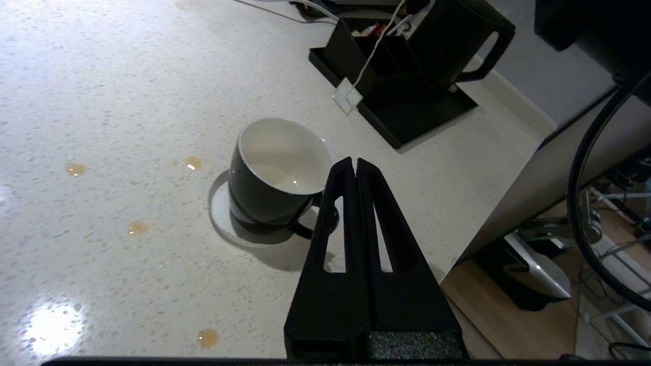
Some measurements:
Looking at the spot at pixel [165, 196] and the spot at pixel [9, 287], what sits nearer the lens is the spot at pixel [9, 287].
Looking at the black organizer box @ [356, 51] and the spot at pixel [167, 300], what sits nearer the lens is the spot at pixel [167, 300].
Looking at the spot at pixel [551, 121] and the spot at pixel [261, 310], what sits nearer the lens is the spot at pixel [261, 310].
Looking at the spot at pixel [17, 240] and the spot at pixel [125, 58], what sits nearer the lens is the spot at pixel [17, 240].
